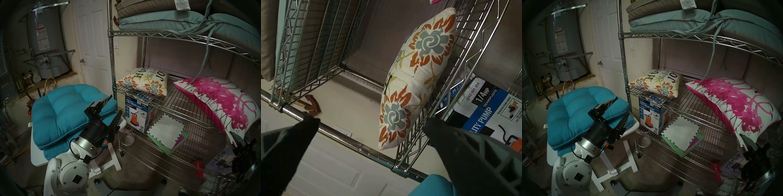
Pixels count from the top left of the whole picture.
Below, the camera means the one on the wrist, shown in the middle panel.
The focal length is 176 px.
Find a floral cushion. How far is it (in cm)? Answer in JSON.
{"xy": [417, 80], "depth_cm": 35.7}
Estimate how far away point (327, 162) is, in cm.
118.5
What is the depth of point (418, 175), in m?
0.405
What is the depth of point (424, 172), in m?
0.986
